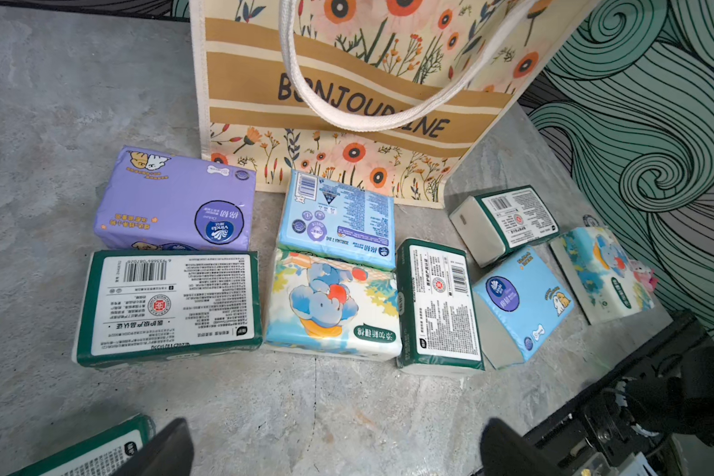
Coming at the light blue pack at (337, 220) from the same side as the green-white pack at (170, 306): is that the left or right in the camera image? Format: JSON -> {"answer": "left"}
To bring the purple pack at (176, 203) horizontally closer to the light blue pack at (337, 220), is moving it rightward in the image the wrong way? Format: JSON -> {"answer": "no"}
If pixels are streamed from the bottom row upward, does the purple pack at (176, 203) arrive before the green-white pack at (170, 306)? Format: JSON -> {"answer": "no"}
